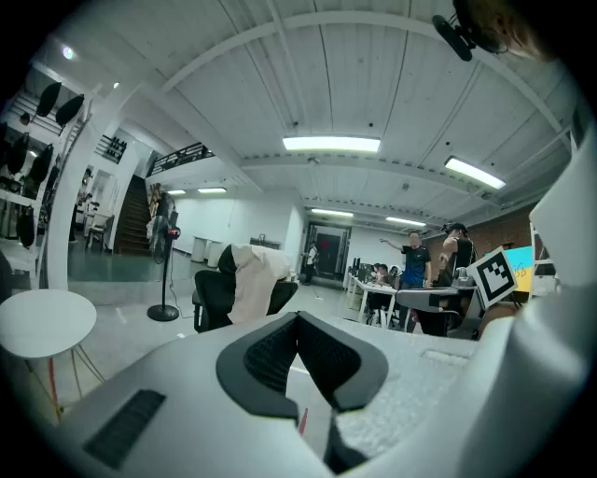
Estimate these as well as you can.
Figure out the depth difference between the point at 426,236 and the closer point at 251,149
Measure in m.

1.90 m

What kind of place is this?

A large indoor workspace

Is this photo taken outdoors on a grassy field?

No, it's indoors

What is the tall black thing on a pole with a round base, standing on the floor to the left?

It is a pedestal fan.

